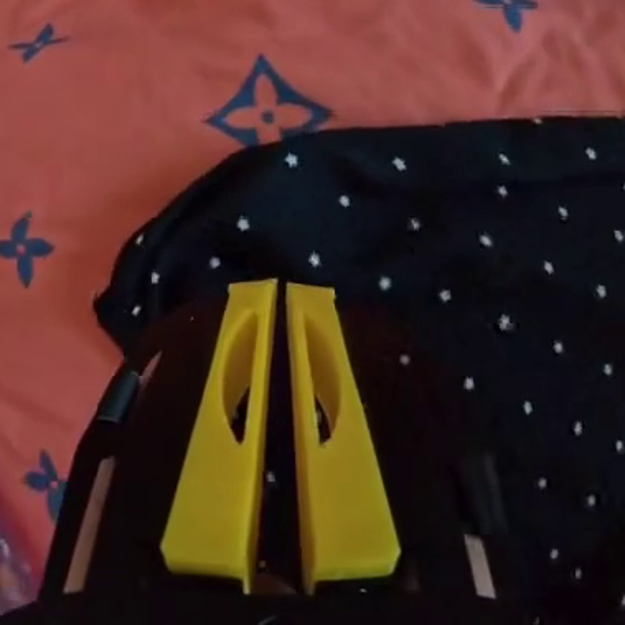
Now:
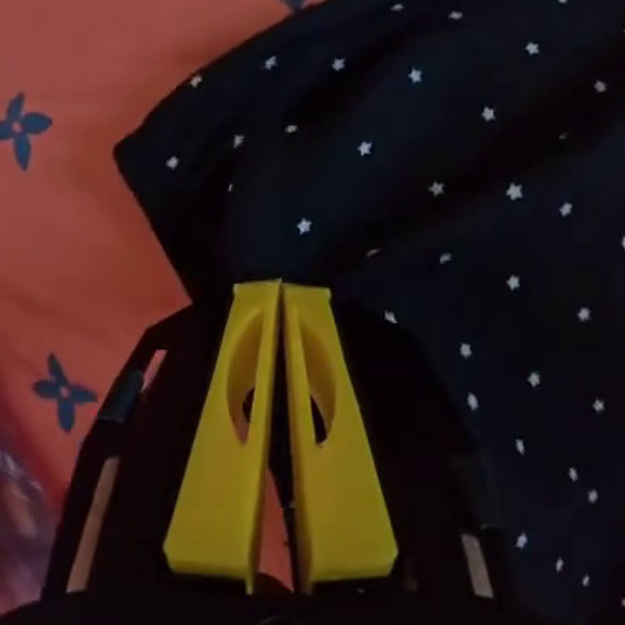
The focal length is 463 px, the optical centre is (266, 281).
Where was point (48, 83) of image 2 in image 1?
[51, 210]
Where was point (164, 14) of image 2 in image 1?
[157, 163]
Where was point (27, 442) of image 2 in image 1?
[20, 531]
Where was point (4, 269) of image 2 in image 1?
[2, 373]
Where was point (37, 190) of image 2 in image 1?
[37, 307]
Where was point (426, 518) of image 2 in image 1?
on the gripper
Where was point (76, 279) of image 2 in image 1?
[71, 390]
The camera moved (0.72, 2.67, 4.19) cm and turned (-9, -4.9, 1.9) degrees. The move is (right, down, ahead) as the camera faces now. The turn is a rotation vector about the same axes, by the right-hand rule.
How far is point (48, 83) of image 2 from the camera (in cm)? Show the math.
Match in image 1: (51, 210)
Lens distortion: too large to triangulate
Depth ≈ 22.0 cm
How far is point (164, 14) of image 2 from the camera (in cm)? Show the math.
Match in image 1: (157, 163)
Lens distortion: too large to triangulate
Depth ≈ 20.3 cm
